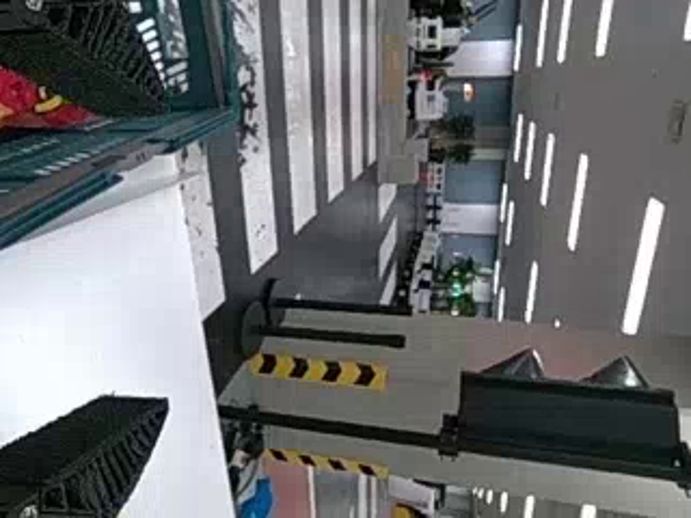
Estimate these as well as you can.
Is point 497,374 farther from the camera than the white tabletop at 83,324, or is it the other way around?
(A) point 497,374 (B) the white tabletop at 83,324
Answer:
A
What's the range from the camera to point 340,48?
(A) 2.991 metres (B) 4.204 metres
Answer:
B
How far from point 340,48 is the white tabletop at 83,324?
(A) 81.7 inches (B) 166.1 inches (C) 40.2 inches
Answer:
B
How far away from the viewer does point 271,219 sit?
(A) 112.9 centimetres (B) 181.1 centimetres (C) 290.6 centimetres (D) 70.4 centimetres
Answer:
C
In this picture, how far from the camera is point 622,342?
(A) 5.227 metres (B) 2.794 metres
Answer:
B
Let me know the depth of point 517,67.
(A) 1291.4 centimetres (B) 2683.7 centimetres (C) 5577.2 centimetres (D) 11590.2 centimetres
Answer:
A
